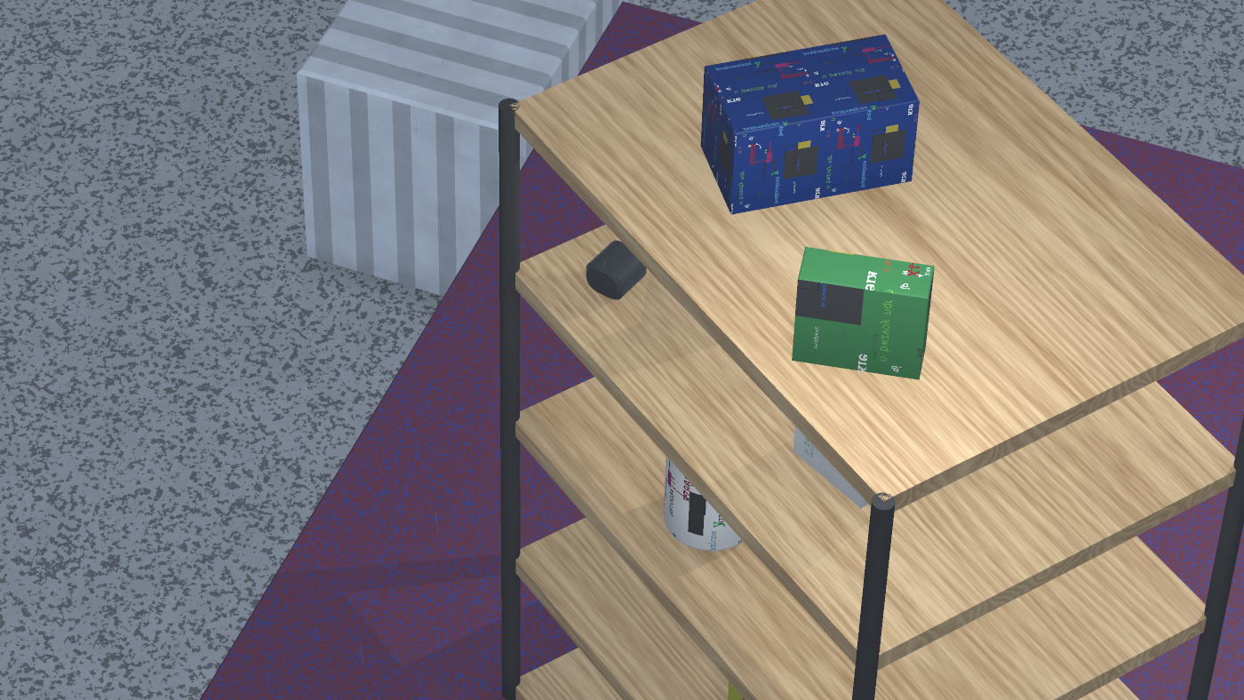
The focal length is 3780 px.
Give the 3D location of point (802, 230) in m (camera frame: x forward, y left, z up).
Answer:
(2.445, -0.117, 0.077)

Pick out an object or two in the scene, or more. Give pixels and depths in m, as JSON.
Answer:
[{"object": "box", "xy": [809, 123], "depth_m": 2.414}]

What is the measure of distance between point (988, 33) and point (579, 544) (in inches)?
74.47

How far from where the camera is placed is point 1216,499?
3.12 meters

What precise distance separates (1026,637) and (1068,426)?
0.534 feet

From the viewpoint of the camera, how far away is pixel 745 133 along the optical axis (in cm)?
240.4

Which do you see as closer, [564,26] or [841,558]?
[841,558]

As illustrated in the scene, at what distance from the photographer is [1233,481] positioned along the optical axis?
2518 mm

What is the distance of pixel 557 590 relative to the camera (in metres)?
2.82

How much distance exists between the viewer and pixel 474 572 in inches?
120.25

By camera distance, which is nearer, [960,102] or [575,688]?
[960,102]

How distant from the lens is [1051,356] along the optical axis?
7.774ft

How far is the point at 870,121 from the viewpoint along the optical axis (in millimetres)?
2428

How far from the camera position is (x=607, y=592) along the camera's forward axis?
111.14 inches

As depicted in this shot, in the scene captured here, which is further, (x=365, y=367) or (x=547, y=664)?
(x=365, y=367)

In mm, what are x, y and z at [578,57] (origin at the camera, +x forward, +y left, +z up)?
(4191, 48, 325)

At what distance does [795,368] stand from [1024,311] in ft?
0.51

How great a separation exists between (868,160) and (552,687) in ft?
2.19
